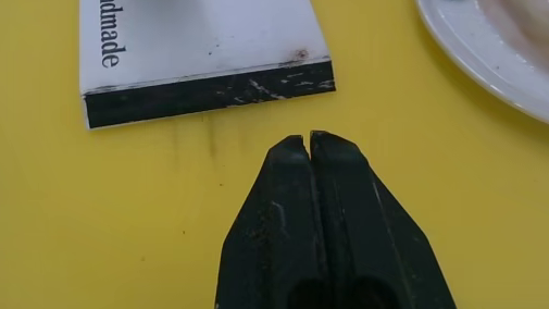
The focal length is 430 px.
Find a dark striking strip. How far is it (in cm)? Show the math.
Pixel: (112, 104)
Edge pixels: (87, 109), (333, 74)
Span in pixels = √((333 − 87)² + (109 − 74)²) = 248 px
Actual span ≈ 8.2 cm
Depth = focal length × actual span / span in pixels = 430 × 8.2 / 248 = 14.2 cm
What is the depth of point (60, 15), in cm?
15.5
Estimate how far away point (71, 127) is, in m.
0.134
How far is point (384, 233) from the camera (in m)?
0.064
